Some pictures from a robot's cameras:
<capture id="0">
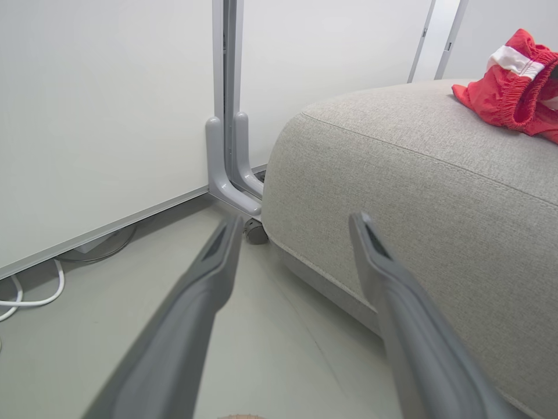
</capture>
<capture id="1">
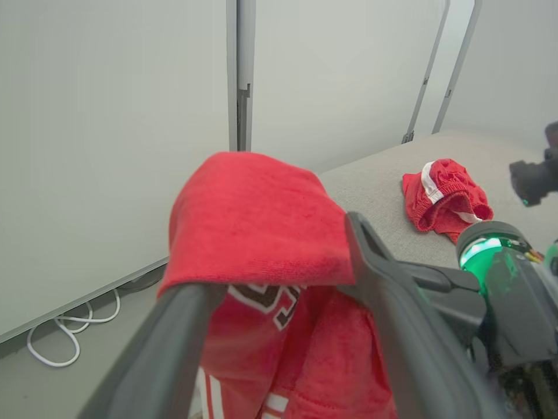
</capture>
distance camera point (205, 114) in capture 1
66.5 cm.
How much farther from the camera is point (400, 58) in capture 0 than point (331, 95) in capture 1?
21.0 cm.
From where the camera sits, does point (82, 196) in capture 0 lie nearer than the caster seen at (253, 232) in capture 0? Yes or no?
Yes.
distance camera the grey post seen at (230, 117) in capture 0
65.8 cm.
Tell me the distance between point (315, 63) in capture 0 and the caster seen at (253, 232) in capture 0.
50.3 cm.
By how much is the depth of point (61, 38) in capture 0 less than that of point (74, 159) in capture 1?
15.2 cm.
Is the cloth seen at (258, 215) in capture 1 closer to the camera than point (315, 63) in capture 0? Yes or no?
Yes.
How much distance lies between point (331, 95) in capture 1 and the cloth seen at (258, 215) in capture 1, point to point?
92.7 cm.
